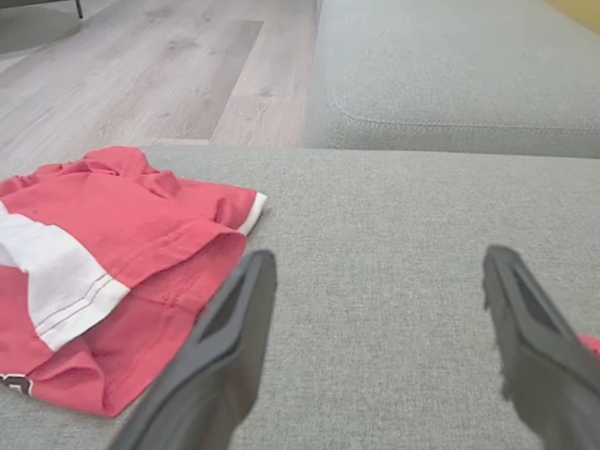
Camera-to-spot at (x=223, y=134) range (meters)? A rough figure will do.
Answer:
1.41
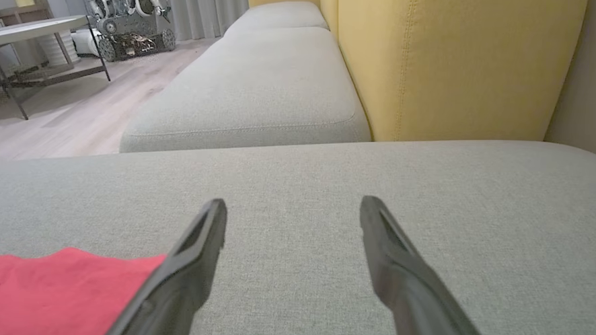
Camera-to-garment at pixel (x=13, y=323) range (meters)? A rough figure will do.
Answer:
0.23
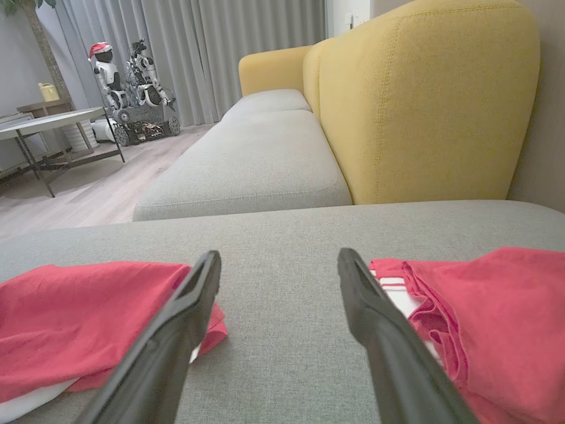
Camera-to-garment at pixel (x=46, y=312) range (meters)? A rough figure will do.
Answer:
0.27
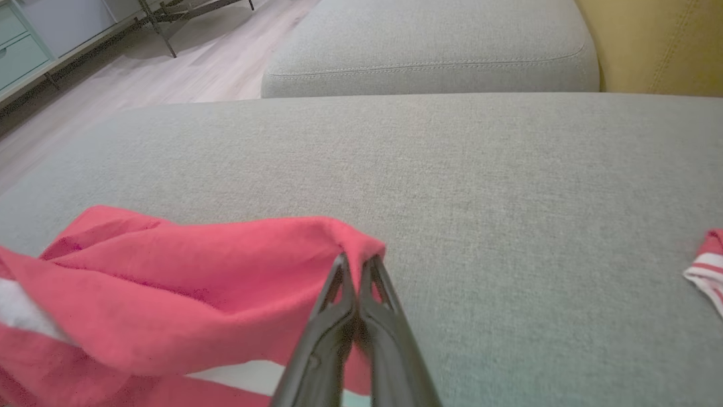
Camera-to-spot at (x=365, y=70) range (meters)? A rough figure will do.
Answer:
0.55
